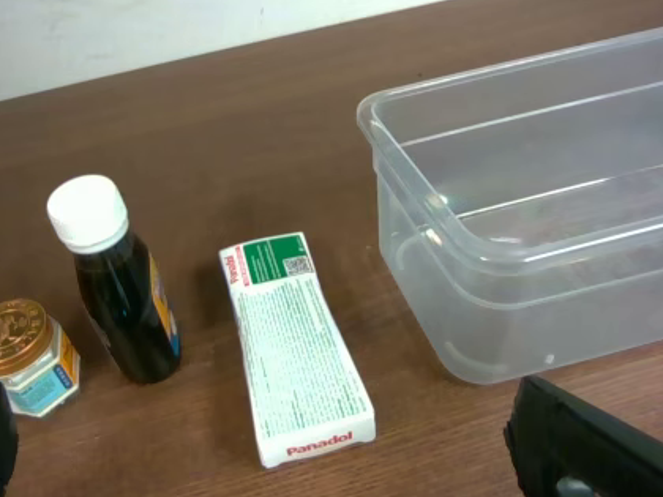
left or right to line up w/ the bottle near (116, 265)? Left.
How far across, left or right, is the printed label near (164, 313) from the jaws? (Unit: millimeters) 50 mm to the left.
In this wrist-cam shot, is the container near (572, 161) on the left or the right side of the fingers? Right.
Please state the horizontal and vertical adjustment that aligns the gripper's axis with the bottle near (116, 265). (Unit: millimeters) 64 mm to the left, 40 mm down.
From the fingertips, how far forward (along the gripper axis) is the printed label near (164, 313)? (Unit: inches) 5.6 in.
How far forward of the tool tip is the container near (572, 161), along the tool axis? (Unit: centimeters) 24.0 cm.
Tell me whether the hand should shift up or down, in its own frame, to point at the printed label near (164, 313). Down.
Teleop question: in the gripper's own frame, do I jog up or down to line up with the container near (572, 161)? Down.
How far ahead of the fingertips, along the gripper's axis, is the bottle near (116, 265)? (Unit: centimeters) 12.0 cm.
